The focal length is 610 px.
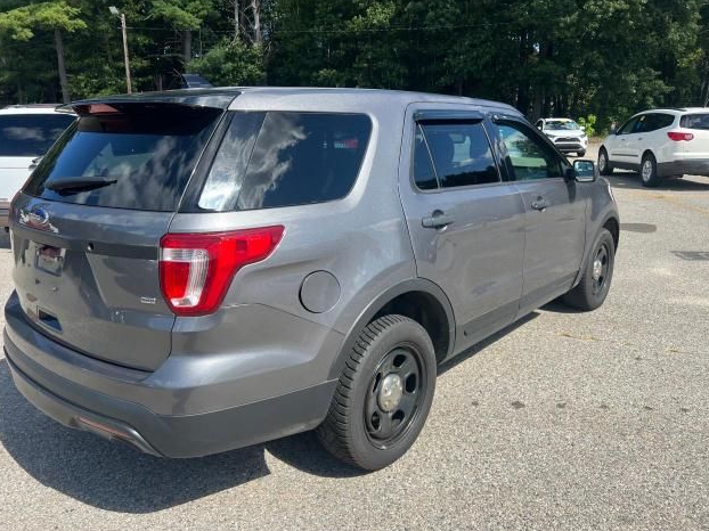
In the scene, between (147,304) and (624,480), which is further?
(624,480)

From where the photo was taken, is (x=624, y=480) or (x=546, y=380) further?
(x=546, y=380)

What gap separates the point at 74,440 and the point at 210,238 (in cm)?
178

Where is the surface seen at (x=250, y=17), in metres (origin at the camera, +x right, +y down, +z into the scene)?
(-7.70, -18.30, 44.88)

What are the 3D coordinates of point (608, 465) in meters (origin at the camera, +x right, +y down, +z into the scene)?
(1.28, 1.01, 3.06)

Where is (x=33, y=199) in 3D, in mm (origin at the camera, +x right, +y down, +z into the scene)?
(-1553, -317, 2939)

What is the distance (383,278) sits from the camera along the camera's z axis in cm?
284

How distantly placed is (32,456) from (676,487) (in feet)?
10.6

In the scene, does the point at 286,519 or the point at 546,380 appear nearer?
the point at 286,519

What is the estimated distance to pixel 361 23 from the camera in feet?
120

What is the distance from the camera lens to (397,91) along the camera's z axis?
3.45m

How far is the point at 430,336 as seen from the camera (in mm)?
3498

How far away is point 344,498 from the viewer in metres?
2.82

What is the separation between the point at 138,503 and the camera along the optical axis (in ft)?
9.14

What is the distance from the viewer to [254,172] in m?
2.48

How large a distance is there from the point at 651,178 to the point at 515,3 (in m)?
23.0

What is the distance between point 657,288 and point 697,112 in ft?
30.8

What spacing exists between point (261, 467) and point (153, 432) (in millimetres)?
879

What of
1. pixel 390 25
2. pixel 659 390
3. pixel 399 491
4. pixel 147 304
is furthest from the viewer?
pixel 390 25

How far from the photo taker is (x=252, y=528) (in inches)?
102

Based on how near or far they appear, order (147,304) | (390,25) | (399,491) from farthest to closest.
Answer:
(390,25) > (399,491) > (147,304)

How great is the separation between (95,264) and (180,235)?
456mm

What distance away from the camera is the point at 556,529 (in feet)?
8.50
